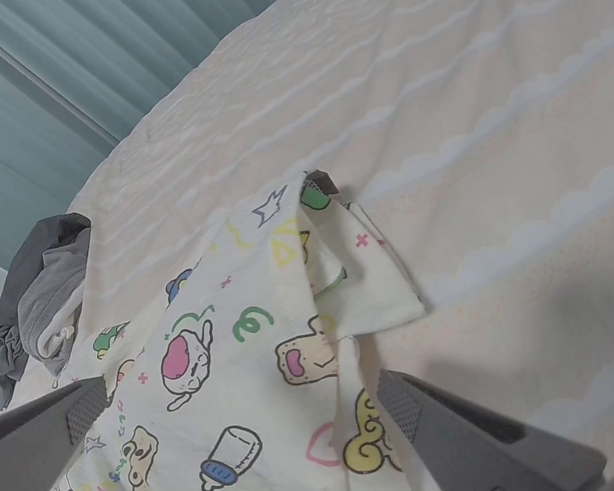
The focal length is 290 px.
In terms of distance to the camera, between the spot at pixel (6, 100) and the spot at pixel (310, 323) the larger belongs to the spot at pixel (6, 100).
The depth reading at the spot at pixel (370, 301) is 15 centimeters.
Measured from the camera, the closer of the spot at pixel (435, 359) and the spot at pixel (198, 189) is the spot at pixel (435, 359).
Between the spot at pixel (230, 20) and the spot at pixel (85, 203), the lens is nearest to the spot at pixel (85, 203).
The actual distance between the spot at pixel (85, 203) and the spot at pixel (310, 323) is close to 110 centimeters.
